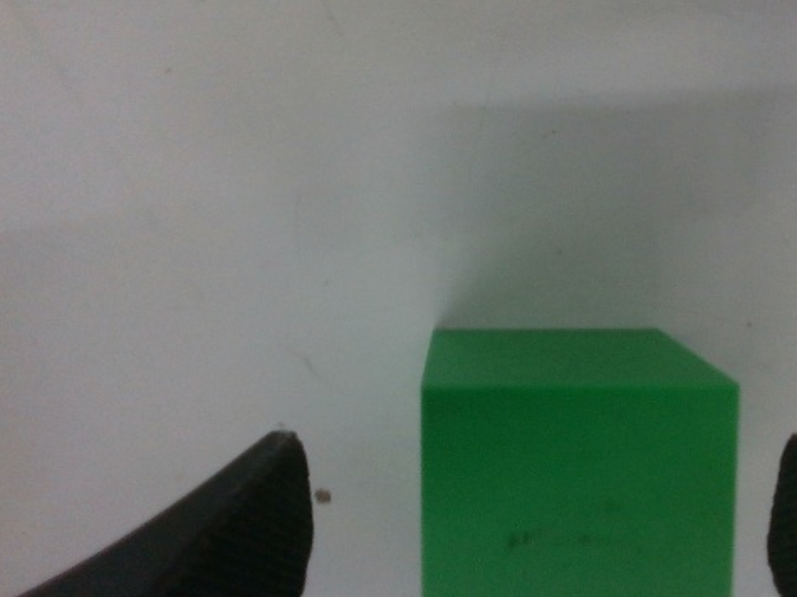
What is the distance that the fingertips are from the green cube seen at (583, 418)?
About 1.4 cm
